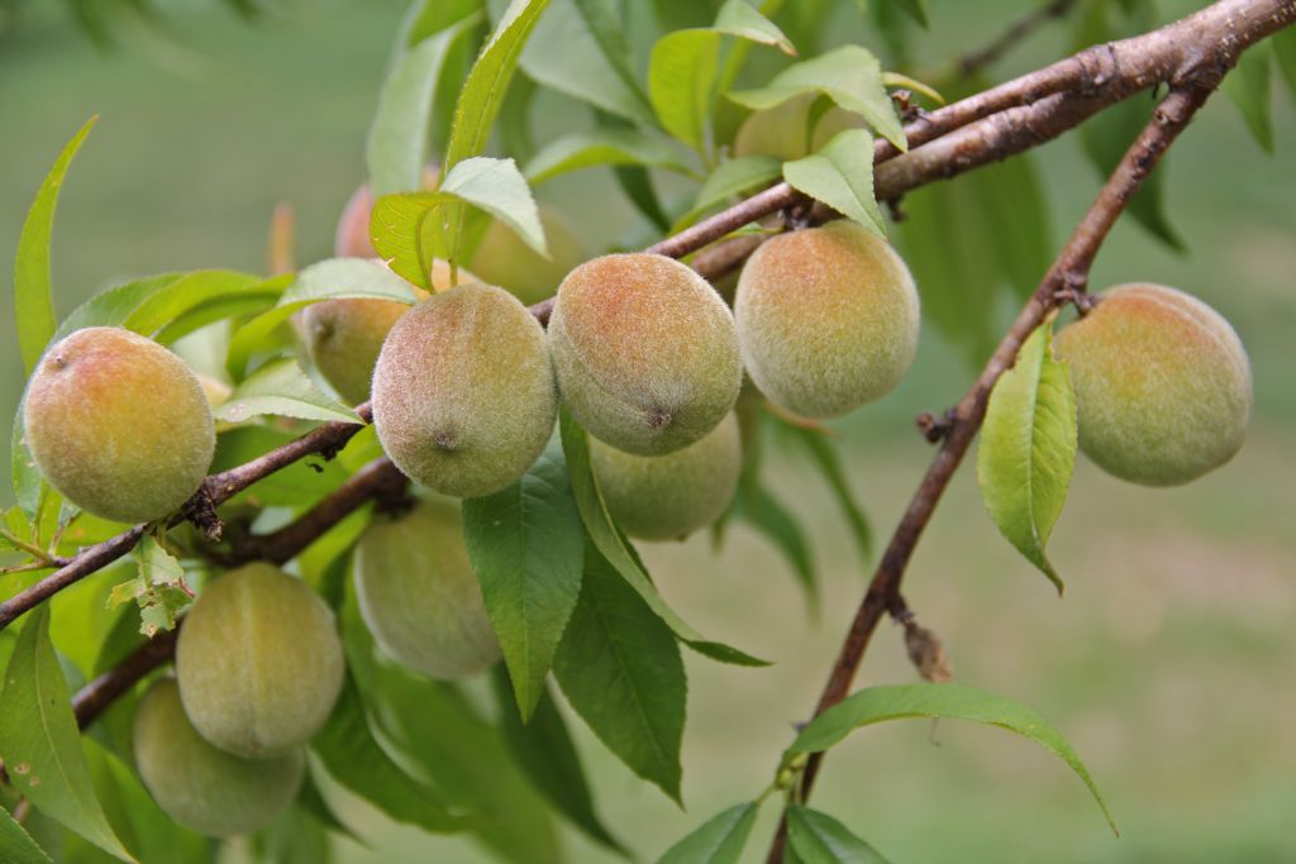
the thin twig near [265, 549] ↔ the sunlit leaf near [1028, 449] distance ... 17.7 cm.
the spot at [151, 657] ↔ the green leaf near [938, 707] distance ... 18.5 cm.
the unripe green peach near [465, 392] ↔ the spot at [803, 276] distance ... 8.4 cm.
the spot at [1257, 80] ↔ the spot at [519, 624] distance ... 22.5 cm.
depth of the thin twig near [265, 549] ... 50.1 cm.
